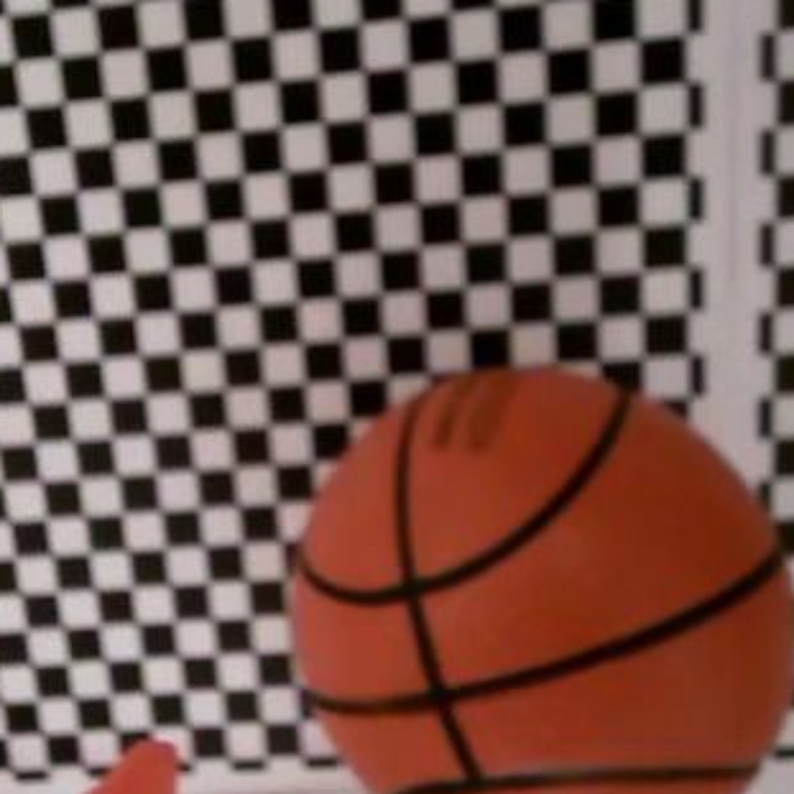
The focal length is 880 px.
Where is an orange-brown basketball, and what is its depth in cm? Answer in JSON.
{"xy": [542, 608], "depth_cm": 9.7}
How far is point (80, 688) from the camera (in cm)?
16.5
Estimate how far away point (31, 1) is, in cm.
14.2
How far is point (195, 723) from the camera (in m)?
0.166
